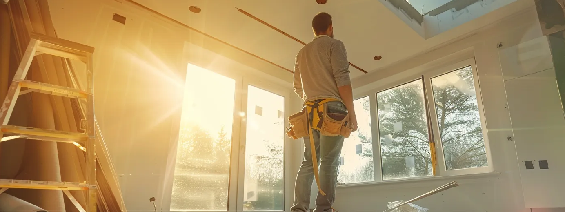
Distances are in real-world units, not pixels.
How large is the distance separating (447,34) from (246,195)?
10.4ft

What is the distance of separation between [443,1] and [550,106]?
1605mm

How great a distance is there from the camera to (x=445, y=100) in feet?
12.6

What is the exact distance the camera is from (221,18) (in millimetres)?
3491

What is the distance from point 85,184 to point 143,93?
2.09m

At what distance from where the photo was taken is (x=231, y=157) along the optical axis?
404cm

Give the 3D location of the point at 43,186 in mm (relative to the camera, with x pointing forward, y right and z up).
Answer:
(1259, -883, -301)

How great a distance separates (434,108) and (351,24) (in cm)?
156

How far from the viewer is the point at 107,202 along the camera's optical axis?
2.31m

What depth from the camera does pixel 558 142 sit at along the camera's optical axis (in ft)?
8.45

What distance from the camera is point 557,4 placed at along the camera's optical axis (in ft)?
8.55

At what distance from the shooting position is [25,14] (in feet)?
6.63

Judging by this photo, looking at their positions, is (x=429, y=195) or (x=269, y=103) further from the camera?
(x=269, y=103)

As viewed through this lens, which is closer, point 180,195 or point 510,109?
point 510,109

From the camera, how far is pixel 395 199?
380 centimetres

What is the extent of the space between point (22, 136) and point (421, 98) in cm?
400

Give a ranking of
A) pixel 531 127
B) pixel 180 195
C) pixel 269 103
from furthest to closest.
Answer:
pixel 269 103 > pixel 180 195 > pixel 531 127

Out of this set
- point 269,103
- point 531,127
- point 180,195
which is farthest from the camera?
point 269,103

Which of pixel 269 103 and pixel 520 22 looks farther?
pixel 269 103

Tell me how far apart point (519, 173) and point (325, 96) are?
99.5 inches

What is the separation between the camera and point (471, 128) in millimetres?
3493

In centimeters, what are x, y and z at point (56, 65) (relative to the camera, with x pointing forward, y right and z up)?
(205, -134, 24)

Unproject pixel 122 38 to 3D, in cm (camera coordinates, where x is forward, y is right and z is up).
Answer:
(332, -157, 66)
